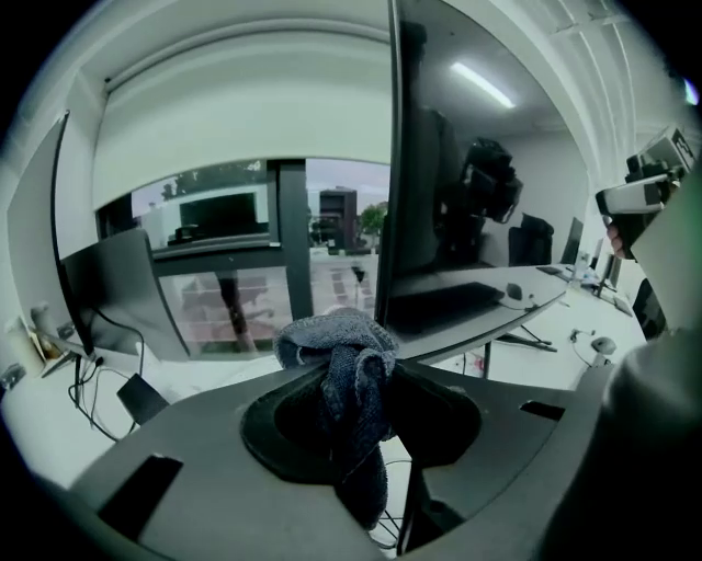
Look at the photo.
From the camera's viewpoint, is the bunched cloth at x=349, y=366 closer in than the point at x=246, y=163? yes
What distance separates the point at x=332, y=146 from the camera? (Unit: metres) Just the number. 0.399
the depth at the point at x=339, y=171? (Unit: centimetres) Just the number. 45.9
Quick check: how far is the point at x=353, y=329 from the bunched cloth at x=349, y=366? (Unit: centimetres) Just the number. 2.0
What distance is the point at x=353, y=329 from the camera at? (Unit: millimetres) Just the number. 90
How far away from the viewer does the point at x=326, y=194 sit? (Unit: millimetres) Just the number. 475
